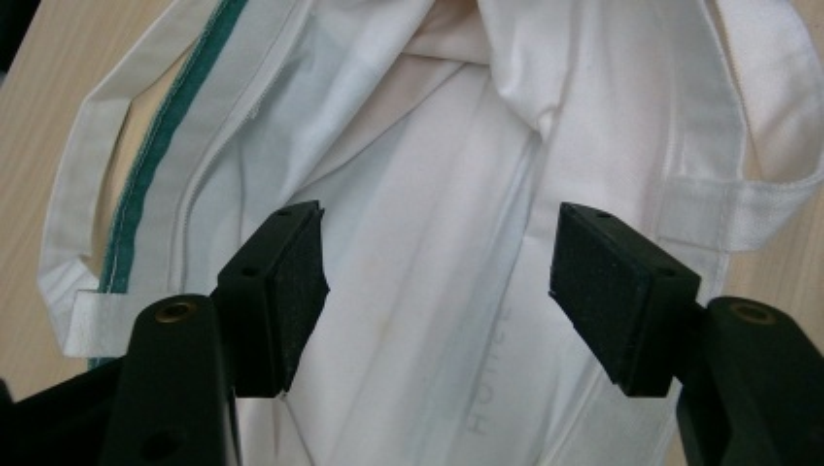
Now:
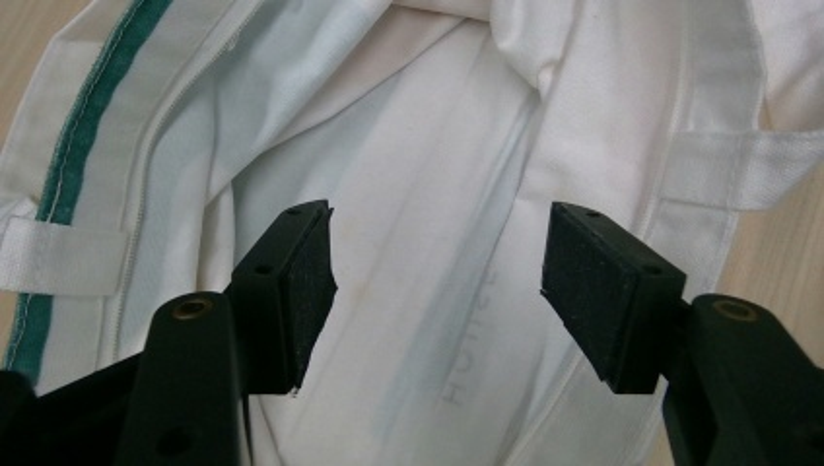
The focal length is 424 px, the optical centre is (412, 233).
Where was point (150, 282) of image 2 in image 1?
hidden
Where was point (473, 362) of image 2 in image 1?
[493, 394]
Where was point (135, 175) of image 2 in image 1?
[176, 239]
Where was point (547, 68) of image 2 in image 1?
[546, 114]
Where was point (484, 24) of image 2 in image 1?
[485, 67]
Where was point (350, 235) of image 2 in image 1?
[372, 274]
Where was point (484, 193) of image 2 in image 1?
[495, 229]
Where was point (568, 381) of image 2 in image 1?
[582, 408]
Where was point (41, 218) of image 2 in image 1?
[103, 290]
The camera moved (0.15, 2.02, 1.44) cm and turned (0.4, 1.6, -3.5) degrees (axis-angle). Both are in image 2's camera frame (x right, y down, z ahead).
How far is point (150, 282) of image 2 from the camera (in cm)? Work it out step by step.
In image 1: hidden, so can't triangulate
Estimated depth ~ 16.9 cm
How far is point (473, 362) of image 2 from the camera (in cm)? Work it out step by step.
In image 1: (493, 394)
Lens distortion: small
Without the rotation = (493, 394) rotated by (-0.4, -1.6, 3.5) degrees = (471, 401)
Parallax in y = 401 - 362 = 39 px
Pixels from centre = 401 - 233 = 168 px
Depth = (focal length * move down - pixels from centre * move ahead) / parallax = (424 * 2.02 - 168 * 1.44) / 39 = (856.48 - 241.92) / 39 = 614.56 / 39 = 15.8 cm
